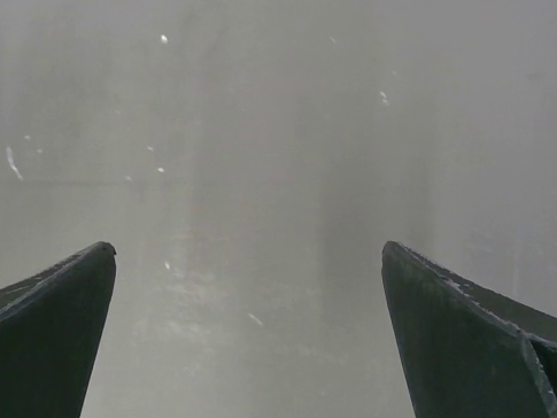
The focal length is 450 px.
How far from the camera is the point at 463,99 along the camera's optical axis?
0.883ft

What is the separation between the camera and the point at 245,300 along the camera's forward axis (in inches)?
11.89

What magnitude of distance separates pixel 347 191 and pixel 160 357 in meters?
0.176

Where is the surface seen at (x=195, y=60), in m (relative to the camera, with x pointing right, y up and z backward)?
(-0.063, 0.113, -0.334)

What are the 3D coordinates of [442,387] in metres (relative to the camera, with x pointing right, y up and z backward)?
(0.037, -0.041, -0.105)

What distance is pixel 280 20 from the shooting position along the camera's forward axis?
12.35 inches

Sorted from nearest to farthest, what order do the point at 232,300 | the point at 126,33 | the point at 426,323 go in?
the point at 426,323
the point at 232,300
the point at 126,33

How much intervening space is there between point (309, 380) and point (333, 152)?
0.473ft

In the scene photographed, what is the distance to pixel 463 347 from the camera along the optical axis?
0.095 m

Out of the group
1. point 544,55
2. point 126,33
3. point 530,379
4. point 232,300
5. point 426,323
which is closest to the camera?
point 530,379

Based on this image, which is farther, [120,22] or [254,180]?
[120,22]

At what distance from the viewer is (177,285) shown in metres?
0.320

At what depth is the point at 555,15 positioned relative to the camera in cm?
25.7

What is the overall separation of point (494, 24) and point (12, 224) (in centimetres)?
39.7

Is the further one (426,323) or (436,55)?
(436,55)

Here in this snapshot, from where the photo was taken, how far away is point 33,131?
0.382 m

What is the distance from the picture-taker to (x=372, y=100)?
0.287 m

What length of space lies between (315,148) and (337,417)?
0.166 m

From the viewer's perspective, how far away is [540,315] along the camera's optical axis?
9.1 centimetres

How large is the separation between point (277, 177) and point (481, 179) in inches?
4.90

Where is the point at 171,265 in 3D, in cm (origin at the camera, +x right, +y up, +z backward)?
(-7.7, -4.1, -32.3)

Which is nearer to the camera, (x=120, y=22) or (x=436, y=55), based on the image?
(x=436, y=55)

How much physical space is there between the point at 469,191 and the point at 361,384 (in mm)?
130
